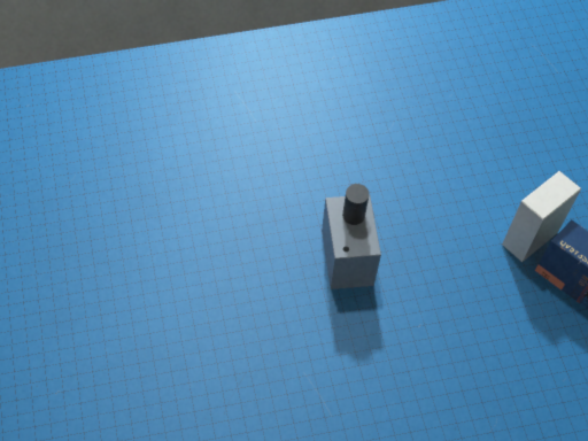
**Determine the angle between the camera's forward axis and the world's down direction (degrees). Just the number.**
33

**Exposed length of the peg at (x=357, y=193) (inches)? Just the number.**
1.3

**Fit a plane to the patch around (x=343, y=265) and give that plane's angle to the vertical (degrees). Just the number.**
0

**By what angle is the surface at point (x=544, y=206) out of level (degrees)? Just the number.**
0

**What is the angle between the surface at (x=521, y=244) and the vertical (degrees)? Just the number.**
0

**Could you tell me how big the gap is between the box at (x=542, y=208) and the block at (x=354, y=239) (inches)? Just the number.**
4.7

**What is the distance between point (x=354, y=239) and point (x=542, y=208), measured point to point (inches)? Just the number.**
6.1

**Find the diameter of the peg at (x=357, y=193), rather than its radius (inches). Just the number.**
0.7

